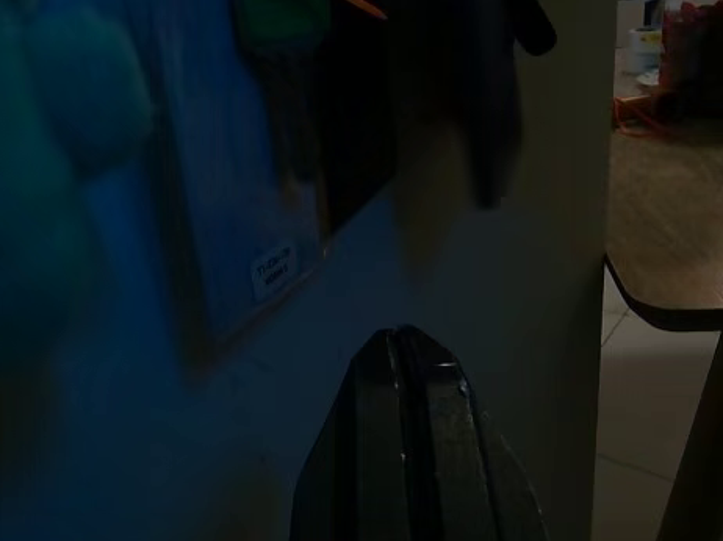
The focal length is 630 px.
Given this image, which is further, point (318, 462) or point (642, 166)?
point (642, 166)

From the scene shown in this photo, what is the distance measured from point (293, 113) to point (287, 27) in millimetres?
29

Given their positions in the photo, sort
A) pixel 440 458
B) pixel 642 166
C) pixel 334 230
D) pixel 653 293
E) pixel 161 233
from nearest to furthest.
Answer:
pixel 440 458 < pixel 161 233 < pixel 334 230 < pixel 653 293 < pixel 642 166

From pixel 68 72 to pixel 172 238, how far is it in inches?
2.23

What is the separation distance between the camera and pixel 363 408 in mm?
83

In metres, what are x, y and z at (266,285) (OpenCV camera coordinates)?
(-0.025, 0.004, 0.167)

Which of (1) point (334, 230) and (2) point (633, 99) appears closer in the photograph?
(1) point (334, 230)

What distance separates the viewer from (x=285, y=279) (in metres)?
0.173

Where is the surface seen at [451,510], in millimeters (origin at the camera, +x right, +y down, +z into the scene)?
(10, 27, 71)

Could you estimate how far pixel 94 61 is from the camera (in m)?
0.084

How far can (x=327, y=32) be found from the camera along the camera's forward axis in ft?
0.511

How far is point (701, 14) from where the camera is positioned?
754 mm

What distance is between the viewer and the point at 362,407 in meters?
0.083

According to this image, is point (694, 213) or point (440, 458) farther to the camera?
point (694, 213)

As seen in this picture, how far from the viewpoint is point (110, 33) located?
8.7 centimetres

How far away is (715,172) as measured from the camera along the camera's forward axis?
602 millimetres

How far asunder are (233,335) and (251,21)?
75mm

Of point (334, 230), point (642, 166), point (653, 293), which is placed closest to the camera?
point (334, 230)

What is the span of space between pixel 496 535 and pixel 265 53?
0.120 meters

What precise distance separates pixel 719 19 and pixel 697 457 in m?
0.515

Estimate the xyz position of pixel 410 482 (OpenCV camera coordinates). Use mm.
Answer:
(6, 25, 74)

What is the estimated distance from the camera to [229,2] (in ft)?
0.450

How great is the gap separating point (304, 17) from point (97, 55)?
68mm
